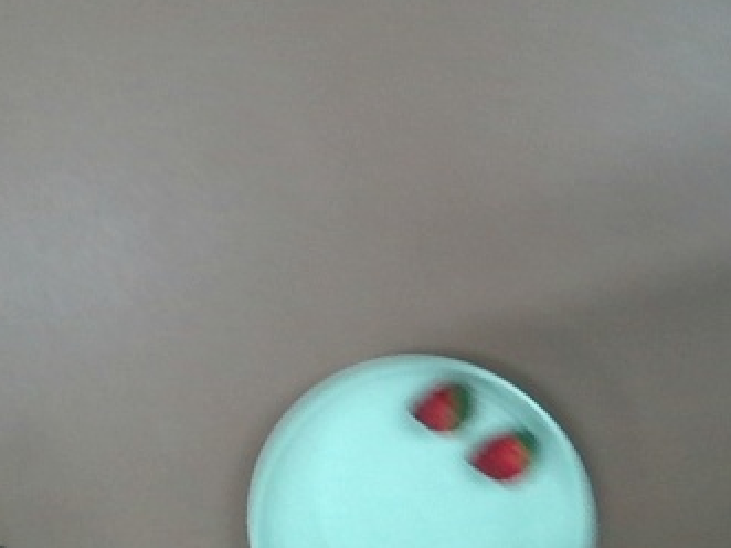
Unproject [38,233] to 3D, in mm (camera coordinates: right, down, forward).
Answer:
(-201, -25, 514)

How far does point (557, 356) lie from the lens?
52.5cm

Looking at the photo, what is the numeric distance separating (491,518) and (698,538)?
5.04 inches

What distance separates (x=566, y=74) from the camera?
1.691 feet

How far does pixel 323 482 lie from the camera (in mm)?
522

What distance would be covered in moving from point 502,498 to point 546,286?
131mm

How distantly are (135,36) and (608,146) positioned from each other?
0.291m

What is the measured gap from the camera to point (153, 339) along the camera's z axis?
520 mm

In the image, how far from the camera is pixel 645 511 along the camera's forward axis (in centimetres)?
53.0

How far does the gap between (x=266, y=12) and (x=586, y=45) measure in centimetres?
19.1

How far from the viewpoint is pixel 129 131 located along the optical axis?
51.2 cm

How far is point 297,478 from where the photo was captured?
0.519 metres

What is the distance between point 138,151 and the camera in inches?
20.20

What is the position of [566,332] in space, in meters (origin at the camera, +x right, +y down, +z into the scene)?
(0.120, 0.035, 0.524)

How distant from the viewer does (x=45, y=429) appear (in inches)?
20.52

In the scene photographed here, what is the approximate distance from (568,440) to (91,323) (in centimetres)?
30.1

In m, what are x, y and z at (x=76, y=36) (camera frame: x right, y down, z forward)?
(-0.175, -0.144, 0.508)

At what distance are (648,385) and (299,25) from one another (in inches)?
11.87
